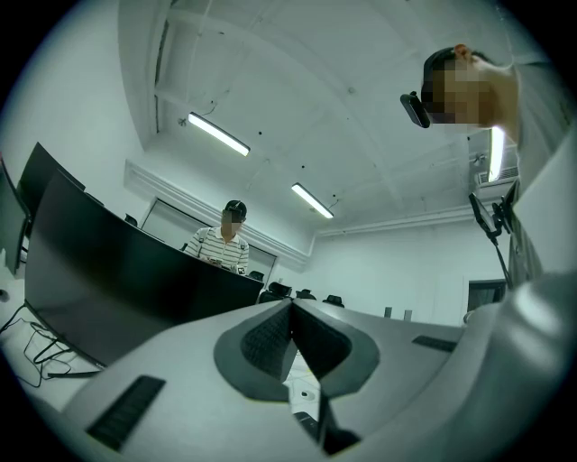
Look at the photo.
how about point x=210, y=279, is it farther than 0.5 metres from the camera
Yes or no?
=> no
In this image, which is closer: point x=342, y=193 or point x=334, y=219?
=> point x=342, y=193
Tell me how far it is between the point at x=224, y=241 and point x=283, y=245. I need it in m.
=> 2.55 metres
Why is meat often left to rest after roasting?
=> Resting lets the juices settle back through the meat, so less runs out when it is cut.
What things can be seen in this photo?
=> Two people, monitors, ceiling lights, cables, chairs, gripper jaws
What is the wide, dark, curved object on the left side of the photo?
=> It is a computer monitor.
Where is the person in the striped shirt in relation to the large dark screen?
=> The person in the striped shirt is behind the large dark screen.
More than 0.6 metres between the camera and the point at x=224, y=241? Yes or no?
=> yes
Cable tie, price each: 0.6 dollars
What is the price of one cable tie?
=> One cable tie costs 0.6 dollars.
